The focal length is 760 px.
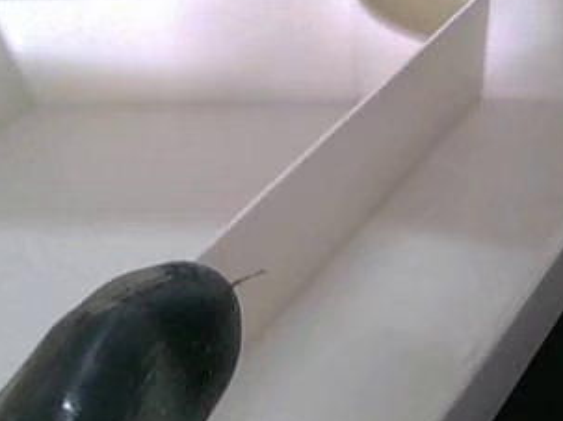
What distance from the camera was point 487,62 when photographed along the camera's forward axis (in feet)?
0.763

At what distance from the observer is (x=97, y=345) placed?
71mm

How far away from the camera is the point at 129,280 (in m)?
0.090

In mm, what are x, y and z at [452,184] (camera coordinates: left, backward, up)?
(-48, -210, 7)

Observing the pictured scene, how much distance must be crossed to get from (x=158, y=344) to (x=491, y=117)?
0.176 meters

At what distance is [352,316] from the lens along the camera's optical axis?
17.9 cm

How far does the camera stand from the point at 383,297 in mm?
182

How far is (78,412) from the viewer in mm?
64

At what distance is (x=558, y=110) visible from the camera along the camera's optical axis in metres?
0.230

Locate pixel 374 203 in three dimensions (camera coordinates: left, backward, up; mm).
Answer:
(-25, -205, 2)

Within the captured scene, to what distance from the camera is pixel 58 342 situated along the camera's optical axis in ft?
0.241

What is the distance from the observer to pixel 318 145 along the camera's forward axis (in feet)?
0.581

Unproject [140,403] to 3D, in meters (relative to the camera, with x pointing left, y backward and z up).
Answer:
(0.013, -0.069, -0.017)
